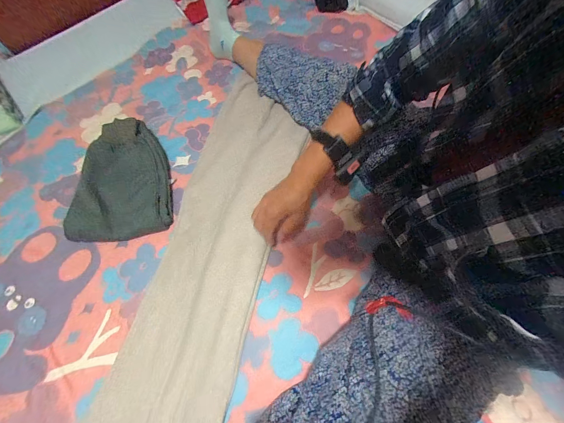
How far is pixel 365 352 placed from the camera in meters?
0.364

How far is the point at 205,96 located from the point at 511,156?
2.439 ft

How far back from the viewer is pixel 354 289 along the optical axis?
493 millimetres

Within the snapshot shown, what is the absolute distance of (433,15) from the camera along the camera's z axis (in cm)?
29.2

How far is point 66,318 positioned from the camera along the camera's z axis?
491 mm

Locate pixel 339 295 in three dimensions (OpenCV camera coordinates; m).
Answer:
(0.113, 0.164, 0.491)

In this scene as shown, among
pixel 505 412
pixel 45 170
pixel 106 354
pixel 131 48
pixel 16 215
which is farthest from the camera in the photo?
pixel 131 48

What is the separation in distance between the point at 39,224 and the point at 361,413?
750 millimetres

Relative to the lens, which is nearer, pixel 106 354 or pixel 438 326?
pixel 438 326

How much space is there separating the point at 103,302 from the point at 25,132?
606 mm

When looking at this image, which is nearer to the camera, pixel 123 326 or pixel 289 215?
pixel 289 215

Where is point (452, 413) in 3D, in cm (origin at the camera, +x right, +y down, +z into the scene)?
(21.2, 25.0, 31.1)

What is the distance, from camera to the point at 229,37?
791 millimetres

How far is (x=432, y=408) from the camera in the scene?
12.05 inches

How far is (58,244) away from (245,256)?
424 mm

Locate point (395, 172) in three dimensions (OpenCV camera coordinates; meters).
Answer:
(0.223, -0.077, 0.494)

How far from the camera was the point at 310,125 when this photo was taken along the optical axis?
61.7 centimetres

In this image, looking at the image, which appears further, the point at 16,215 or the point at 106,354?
the point at 16,215

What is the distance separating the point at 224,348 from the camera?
0.450 m

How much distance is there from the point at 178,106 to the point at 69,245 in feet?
1.469

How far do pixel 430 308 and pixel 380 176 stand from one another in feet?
0.884

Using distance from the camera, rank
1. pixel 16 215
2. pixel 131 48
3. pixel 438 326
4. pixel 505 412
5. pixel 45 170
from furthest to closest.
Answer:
pixel 131 48 → pixel 45 170 → pixel 16 215 → pixel 505 412 → pixel 438 326

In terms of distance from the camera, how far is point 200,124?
697 mm
